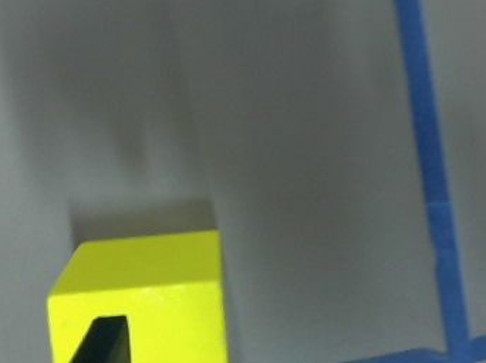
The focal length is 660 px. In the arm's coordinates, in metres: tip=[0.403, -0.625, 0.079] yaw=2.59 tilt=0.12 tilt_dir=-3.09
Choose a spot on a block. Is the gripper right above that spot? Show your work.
Block: pixel (142, 311)
Where the gripper would land: (288, 239)
Offset right in the picture ≈ -0.048 m
Offset up in the picture ≈ -0.006 m
Picture right, in the arm's axes = (cos(yaw), sin(yaw)) = (cos(2.59), sin(2.59)) = (-0.852, 0.524)
Picture up, in the arm's axes = (-sin(yaw), cos(yaw)) = (-0.524, -0.852)
Move = offset right × picture right + offset up × picture up = -0.048 × (-0.852, 0.524) + (-0.006) × (-0.524, -0.852) = (0.044, -0.020) m
New position = tip + move = (0.403, -0.625) + (0.044, -0.020) = (0.447, -0.645) m
Length of the move = √(0.044² + (-0.020)²) = 0.048 m
Lined up (within 0.02 m)? 0.048 ≥ 0.02, so no
